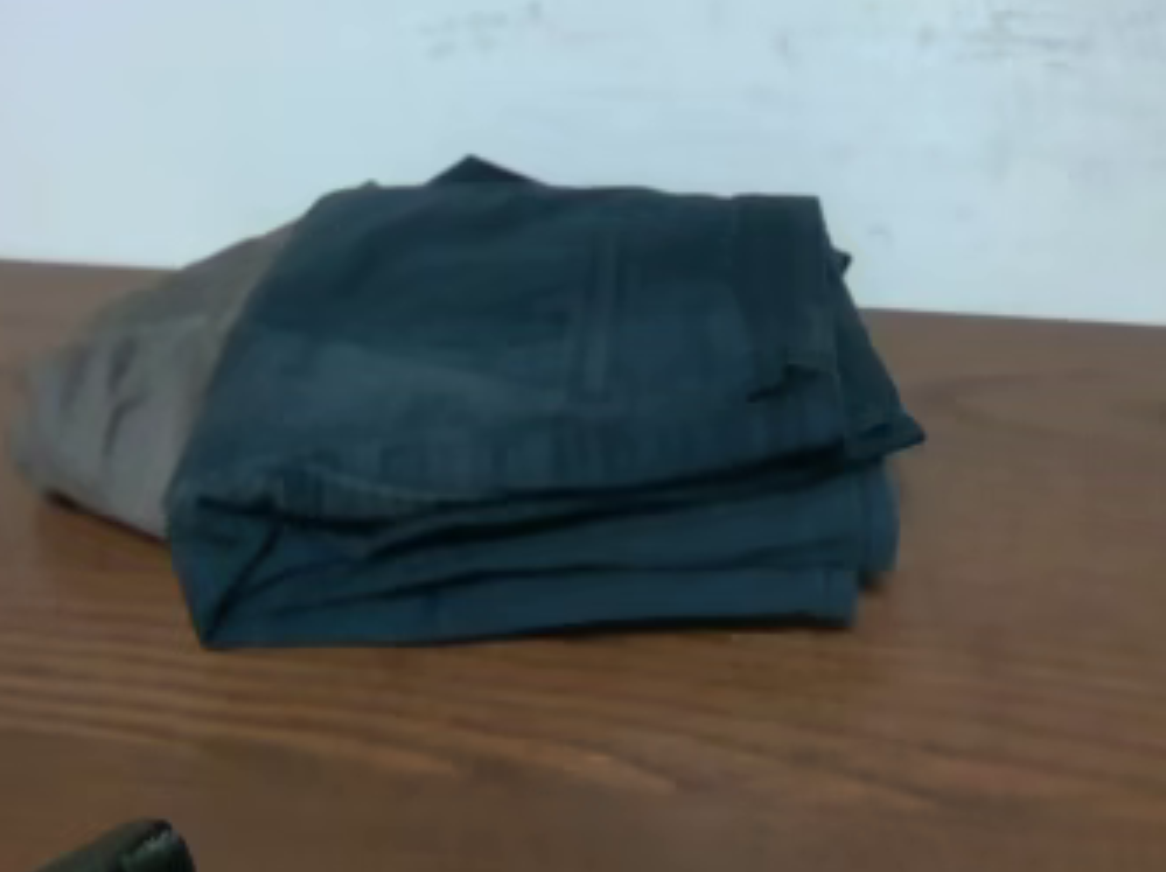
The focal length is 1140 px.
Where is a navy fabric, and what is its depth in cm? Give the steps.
Location: (547, 425)
Edge pixels: (205, 406), (891, 387)
Apparent size = √((891 − 205)² + (406 − 387)²) = 686 px
Real size ≈ 24.0 cm
Distance from the camera = focal length × real size ÷ apparent size = 1140 × 24.0 ÷ 686 = 39.9 cm
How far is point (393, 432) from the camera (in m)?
0.372
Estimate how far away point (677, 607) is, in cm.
37.1
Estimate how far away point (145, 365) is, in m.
0.417
